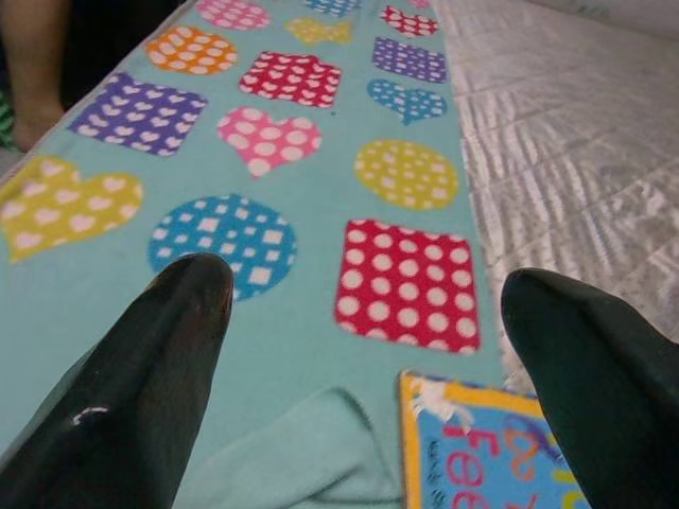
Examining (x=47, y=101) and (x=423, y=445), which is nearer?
(x=423, y=445)

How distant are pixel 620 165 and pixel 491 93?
0.234 m

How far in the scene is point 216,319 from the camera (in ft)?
0.291

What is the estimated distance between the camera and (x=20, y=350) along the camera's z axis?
293 millimetres

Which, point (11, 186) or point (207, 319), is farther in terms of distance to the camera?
point (11, 186)

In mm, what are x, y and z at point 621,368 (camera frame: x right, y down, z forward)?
(40, 17, 62)

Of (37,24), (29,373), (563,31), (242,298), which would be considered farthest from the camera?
(563,31)

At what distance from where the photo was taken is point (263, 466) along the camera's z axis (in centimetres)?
26.5

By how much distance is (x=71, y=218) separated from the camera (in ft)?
1.237

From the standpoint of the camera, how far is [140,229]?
387mm

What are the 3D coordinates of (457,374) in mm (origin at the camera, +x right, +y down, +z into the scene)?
(93, 100, 354)

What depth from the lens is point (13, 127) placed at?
909 mm

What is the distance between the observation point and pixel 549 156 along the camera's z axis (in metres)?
0.631

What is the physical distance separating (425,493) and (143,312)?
262 mm

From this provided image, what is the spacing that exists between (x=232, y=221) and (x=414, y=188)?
0.216 m

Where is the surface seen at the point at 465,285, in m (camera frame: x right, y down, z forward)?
(0.118, 0.032, 0.422)

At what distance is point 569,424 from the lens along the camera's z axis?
3.01 inches

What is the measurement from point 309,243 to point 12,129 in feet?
2.932

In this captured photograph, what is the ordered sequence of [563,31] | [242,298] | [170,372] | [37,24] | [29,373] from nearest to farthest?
[170,372]
[29,373]
[242,298]
[37,24]
[563,31]

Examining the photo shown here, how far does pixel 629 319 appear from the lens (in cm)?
6.9

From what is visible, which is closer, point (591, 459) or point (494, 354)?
point (591, 459)

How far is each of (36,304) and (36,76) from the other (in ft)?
2.530
